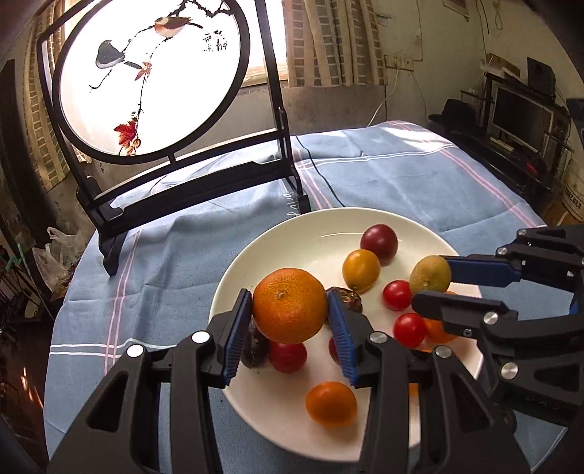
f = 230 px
Q1. Tell me the distance between the surface at column 410, row 354 and the surface at column 200, row 110. Report lengths in cm. Reply in plain English.
A1. It's about 33.5 cm.

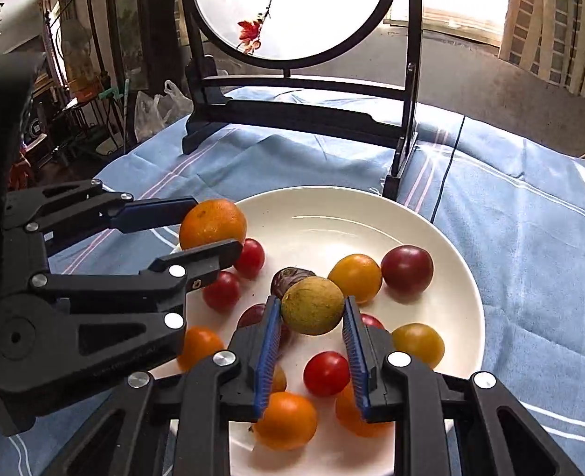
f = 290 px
Q2. Tell me the distance between the surface at column 80, row 150 and the surface at column 222, row 126. Report lengths in cm. Reply in plain English.
A2. It's about 283.2 cm.

